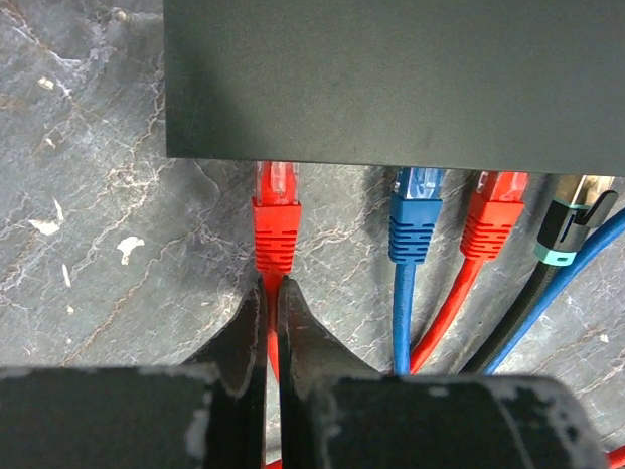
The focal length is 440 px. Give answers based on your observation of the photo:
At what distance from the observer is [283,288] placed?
0.13 metres

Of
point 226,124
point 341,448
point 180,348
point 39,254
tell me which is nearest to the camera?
point 341,448

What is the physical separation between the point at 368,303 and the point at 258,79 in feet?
0.31

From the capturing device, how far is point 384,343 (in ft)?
0.57

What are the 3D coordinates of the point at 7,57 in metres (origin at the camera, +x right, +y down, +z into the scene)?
(-0.079, -0.046, 0.107)

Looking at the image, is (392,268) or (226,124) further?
(392,268)

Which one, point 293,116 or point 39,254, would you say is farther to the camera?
point 39,254

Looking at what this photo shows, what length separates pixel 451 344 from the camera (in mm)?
181

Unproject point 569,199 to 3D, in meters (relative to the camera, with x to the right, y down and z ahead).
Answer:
(0.082, -0.011, 0.146)

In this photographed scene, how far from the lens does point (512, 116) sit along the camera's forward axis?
116 mm

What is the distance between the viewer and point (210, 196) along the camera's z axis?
0.13 m

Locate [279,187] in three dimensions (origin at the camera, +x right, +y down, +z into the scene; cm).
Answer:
(-0.9, -1.3, 12.1)

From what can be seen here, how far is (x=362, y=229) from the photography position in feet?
0.49

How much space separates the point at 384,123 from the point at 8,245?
0.12 meters

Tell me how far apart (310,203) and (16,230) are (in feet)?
0.30

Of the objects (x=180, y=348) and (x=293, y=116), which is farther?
(x=180, y=348)

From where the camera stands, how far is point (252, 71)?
100 millimetres

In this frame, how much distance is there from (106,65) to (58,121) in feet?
0.07

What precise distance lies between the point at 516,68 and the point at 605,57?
0.02 m

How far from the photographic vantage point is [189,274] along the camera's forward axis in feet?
0.47

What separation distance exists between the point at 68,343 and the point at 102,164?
0.07 metres

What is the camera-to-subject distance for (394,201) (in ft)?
0.45

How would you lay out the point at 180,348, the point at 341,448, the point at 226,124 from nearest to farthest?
the point at 341,448 → the point at 226,124 → the point at 180,348
